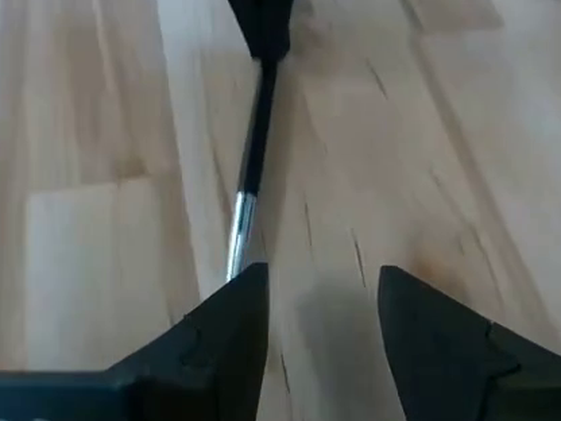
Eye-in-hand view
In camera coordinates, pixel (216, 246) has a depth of 12 cm.
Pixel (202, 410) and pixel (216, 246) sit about 8 cm from each other.
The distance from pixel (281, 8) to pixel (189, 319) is 10 cm.
